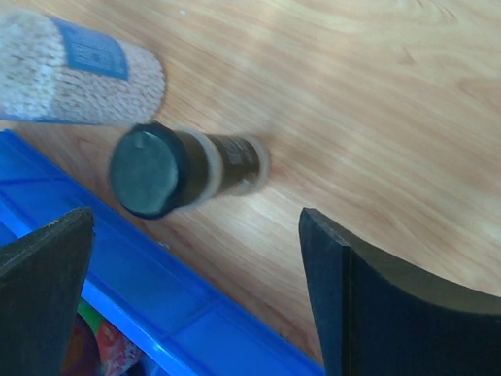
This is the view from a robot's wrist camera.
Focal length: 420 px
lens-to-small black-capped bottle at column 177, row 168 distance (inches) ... 7
